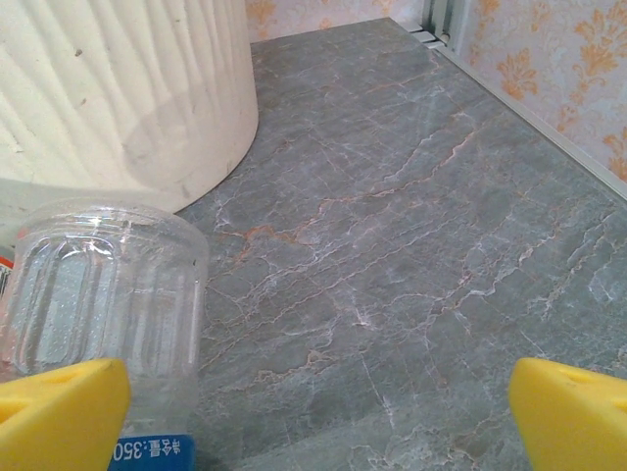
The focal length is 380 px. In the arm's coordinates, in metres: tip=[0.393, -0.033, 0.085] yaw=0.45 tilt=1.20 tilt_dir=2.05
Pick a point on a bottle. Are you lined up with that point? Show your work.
Bottle: pixel (110, 275)
Where the gripper would land if lowered vertically: (333, 448)
Error right in the picture ≈ -0.079 m
Error up in the picture ≈ 0.047 m
Picture right, in the arm's axes = (cos(yaw), sin(yaw)) = (cos(0.45), sin(0.45)) = (0.900, 0.435)
Picture up, in the arm's axes = (-sin(yaw), cos(yaw)) = (-0.435, 0.900)
Move = error right * picture right + error up * picture up = -0.079 * (0.900, 0.435) + 0.047 * (-0.435, 0.900) = (-0.092, 0.008) m
Goal = tip + move = (0.393, -0.033) + (-0.092, 0.008) = (0.301, -0.025) m
Distance to move = sqrt((-0.092)^2 + 0.008^2) = 0.092 m
Lined up (within 0.02 m)? 0.092 >= 0.02, so no
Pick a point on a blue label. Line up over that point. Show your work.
Blue label: pixel (155, 451)
Where the gripper would land if lowered vertically: (333, 448)
Error right in the picture ≈ -0.054 m
Error up in the picture ≈ -0.007 m
Picture right, in the arm's axes = (cos(yaw), sin(yaw)) = (cos(0.45), sin(0.45)) = (0.900, 0.435)
Picture up, in the arm's axes = (-sin(yaw), cos(yaw)) = (-0.435, 0.900)
Move = error right * picture right + error up * picture up = -0.054 * (0.900, 0.435) + (-0.007) * (-0.435, 0.900) = (-0.046, -0.030) m
Goal = tip + move = (0.393, -0.033) + (-0.046, -0.030) = (0.347, -0.063) m
Distance to move = sqrt((-0.046)^2 + (-0.030)^2) = 0.055 m
Lined up already (within 0.02 m)? 0.055 >= 0.02, so no
